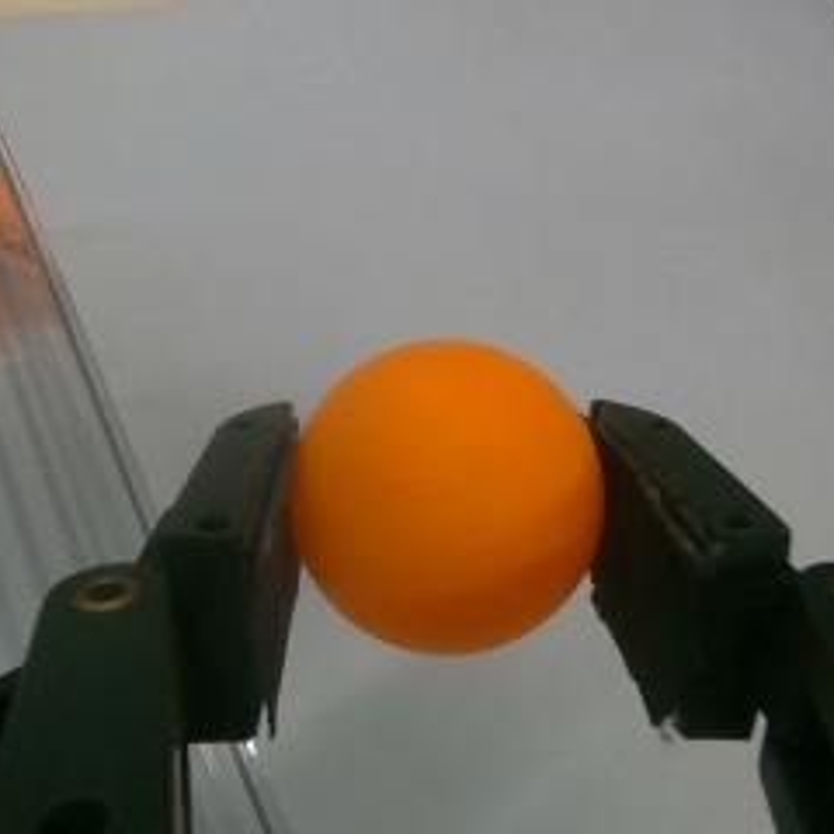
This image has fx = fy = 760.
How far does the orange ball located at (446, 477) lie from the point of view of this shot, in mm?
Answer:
71 mm
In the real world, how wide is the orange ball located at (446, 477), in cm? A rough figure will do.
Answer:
3 cm
